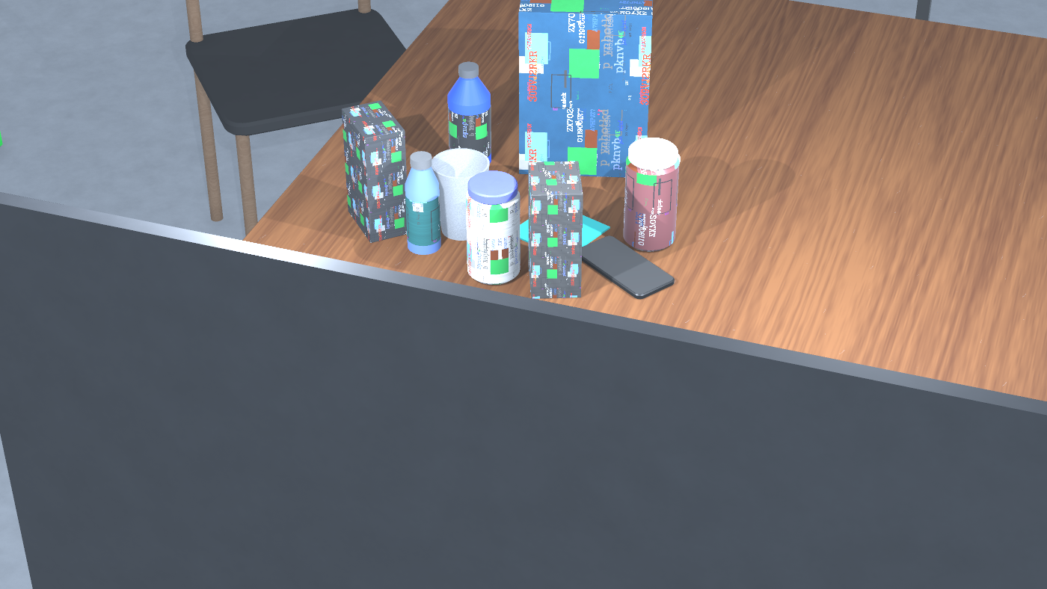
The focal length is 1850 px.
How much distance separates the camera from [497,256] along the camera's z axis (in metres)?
2.546

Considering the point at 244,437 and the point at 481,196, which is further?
the point at 481,196

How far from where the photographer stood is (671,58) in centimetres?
312.9

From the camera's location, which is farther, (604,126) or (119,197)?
(119,197)

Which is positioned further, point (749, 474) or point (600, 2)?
point (600, 2)

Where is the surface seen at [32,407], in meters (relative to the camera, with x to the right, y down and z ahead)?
(-0.561, 0.130, 2.121)

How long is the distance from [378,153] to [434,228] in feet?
0.437

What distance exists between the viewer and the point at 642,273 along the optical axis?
8.494 ft

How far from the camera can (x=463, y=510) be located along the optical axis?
6.496ft

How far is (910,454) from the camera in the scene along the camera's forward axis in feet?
5.711

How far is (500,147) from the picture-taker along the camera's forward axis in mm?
2888

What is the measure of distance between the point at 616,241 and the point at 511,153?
300 millimetres

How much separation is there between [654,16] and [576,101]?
57.5cm

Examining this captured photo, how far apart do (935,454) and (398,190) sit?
1.108m

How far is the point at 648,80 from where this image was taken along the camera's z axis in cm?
271.5

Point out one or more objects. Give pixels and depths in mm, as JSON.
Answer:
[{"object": "jar", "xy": [651, 194], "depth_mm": 2587}, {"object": "box", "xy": [555, 229], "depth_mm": 2488}]

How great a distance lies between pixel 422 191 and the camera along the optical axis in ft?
8.472

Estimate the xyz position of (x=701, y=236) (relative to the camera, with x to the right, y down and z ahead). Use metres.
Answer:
(0.257, -0.084, 2.680)
